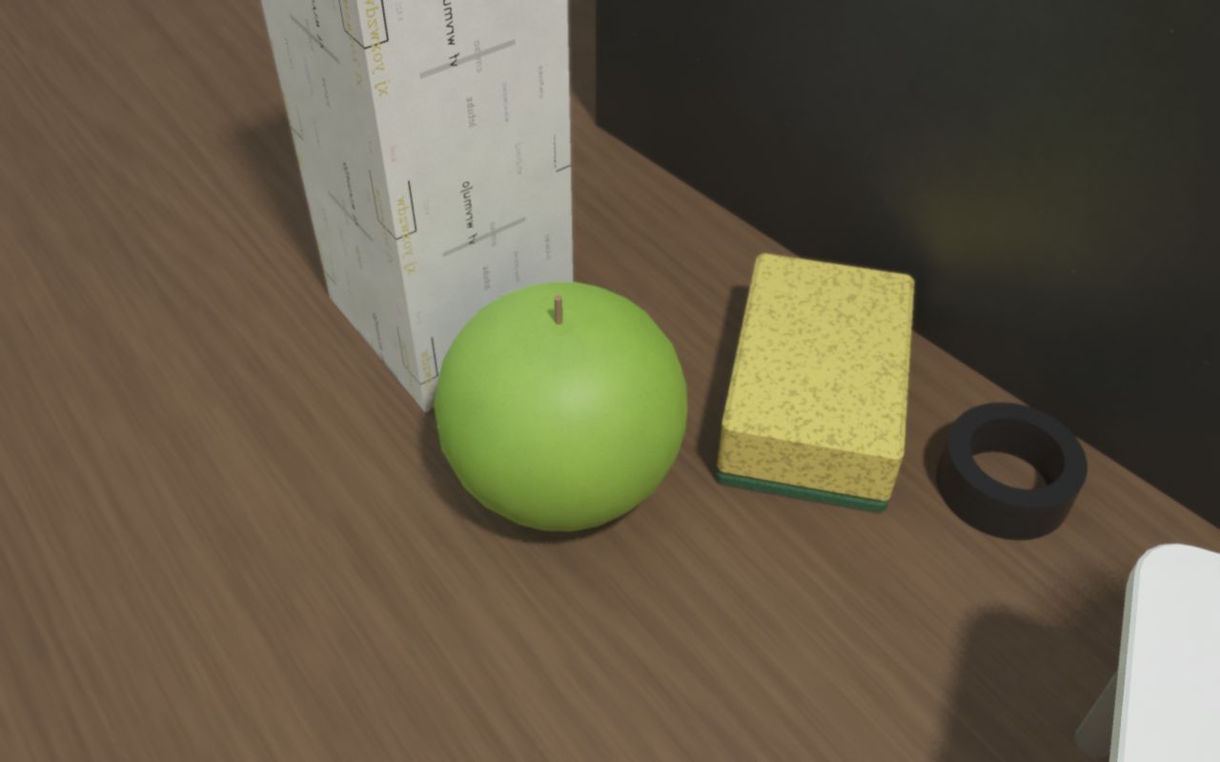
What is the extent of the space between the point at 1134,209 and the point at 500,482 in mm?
217

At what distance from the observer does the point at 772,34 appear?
0.440 meters

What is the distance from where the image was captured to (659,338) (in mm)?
366

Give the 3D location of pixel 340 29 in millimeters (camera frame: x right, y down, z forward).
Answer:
(-77, -101, 326)

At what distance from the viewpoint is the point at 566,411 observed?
1.114 ft

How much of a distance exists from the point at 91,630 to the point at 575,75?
0.361 meters

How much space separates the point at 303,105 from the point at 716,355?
181 millimetres

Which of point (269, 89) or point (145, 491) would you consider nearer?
point (145, 491)

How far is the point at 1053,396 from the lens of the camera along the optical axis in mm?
423

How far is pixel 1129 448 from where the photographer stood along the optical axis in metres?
0.408

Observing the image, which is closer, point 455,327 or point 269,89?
point 455,327

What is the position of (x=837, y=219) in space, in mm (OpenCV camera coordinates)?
(93, -66, 464)

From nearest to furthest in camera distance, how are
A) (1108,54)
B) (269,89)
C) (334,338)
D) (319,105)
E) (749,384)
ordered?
(1108,54), (319,105), (749,384), (334,338), (269,89)

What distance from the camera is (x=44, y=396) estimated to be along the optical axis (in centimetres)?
43.4

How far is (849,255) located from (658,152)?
0.374 ft

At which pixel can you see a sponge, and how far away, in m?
[820,384], 0.397 m

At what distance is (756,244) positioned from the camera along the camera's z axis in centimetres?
49.9

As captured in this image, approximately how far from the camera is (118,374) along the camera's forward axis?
0.442 metres
